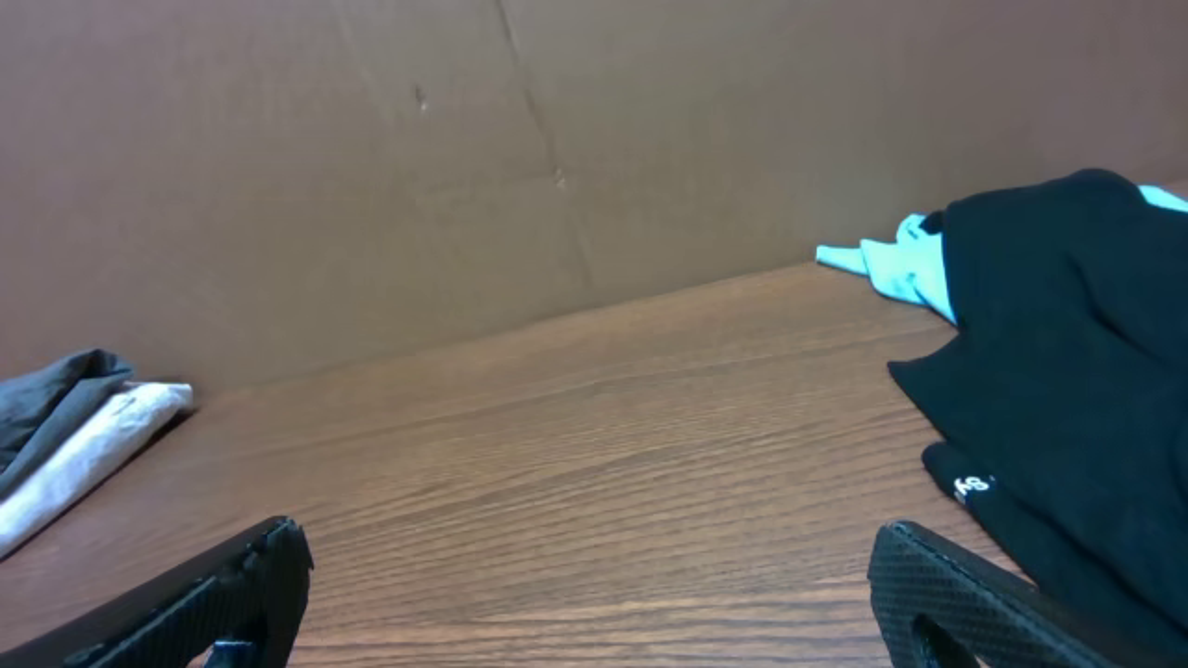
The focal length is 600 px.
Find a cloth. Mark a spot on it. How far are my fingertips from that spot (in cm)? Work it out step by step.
Where the fingertips would meet: pixel (587, 552), depth ≈ 9.5 cm
Cloth: pixel (138, 409), depth ≈ 65.0 cm
Forward = object depth − fingertip depth = 65.0 − 9.5 = 55.5 cm
Right of the fingertips ≈ -49.1 cm
Down from the fingertips ≈ 5.0 cm
Straight-line distance = √(forward² + right² + down²) = √(55.5² + (-49.1)² + 5.0²) = 74.3 cm
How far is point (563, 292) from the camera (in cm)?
65.0
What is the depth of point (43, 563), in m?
0.508
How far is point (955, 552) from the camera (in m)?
0.078
